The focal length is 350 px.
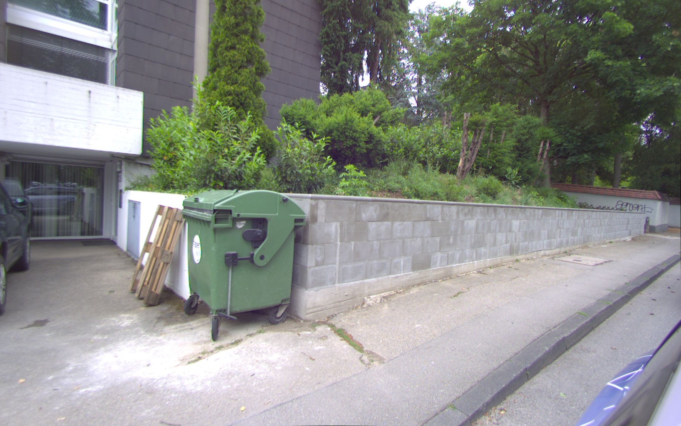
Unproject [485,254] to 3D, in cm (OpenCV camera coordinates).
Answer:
(289, 85, 682)

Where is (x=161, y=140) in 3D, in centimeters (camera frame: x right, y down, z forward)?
(-351, -134, 709)

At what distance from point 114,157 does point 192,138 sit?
381cm

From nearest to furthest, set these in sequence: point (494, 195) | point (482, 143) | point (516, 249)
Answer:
point (516, 249)
point (494, 195)
point (482, 143)

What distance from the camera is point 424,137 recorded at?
11425 mm

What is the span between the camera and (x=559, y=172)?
22325 mm

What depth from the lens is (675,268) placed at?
881 centimetres

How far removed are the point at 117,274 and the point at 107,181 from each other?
5104 millimetres

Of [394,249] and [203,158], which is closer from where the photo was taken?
[203,158]

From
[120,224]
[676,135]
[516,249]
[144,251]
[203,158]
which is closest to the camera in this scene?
[203,158]

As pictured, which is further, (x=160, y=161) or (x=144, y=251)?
(x=160, y=161)

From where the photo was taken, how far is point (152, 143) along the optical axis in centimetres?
722

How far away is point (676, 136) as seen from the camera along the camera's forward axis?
21460 mm

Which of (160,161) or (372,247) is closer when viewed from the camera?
(372,247)

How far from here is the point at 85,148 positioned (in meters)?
7.08

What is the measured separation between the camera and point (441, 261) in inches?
229

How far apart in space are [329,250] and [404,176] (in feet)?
14.9

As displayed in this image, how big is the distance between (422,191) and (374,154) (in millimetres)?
2423

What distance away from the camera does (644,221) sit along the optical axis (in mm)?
17421

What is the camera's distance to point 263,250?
3576 millimetres

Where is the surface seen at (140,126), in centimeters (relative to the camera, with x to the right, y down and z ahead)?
(-427, -174, 770)

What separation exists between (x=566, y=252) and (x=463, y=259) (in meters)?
5.06

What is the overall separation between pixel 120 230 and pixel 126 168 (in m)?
1.44
